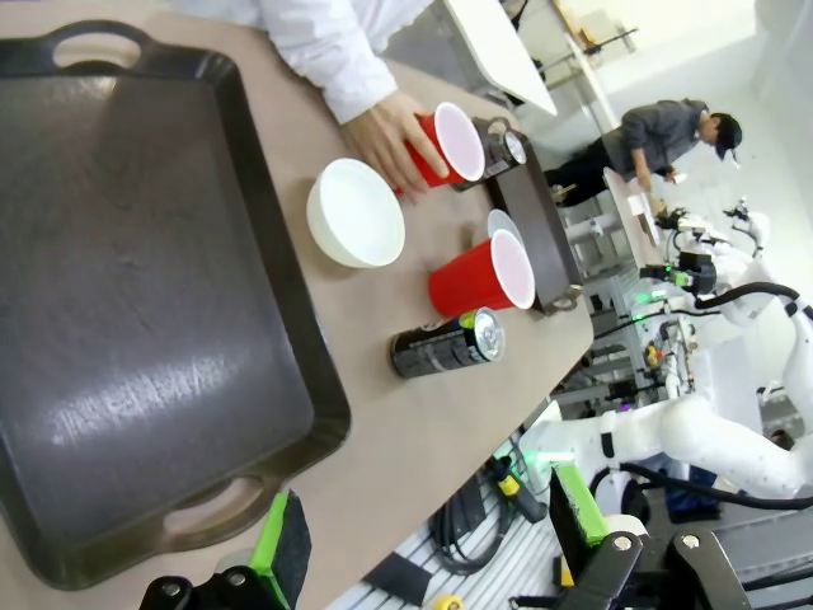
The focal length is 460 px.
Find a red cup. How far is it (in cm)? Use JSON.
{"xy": [489, 276], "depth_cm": 46.8}
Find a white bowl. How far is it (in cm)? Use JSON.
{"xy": [353, 210], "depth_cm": 43.8}
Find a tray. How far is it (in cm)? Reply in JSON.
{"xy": [170, 386], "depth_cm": 30.7}
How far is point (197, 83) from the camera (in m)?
0.375
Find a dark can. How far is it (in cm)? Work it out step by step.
Position in the image: (470, 339)
Opposite edges: (439, 322), (454, 369)
Size in pixels = √((454 - 439)² + (369 - 322)²) = 49 px
Real size ≈ 4.7 cm
Depth = focal length × real size / size in pixels = 460 × 4.7 / 49 = 44.1 cm
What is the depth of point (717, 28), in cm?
248.9
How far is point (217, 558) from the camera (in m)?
0.295
